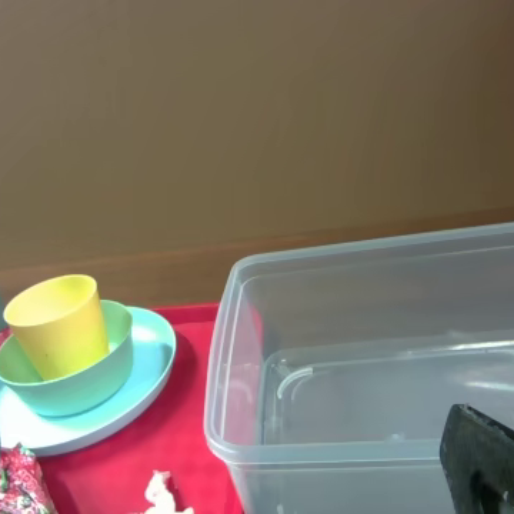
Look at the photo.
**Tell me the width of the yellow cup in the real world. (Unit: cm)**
About 6.5 cm across.

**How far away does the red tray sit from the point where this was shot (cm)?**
31.7 cm or so.

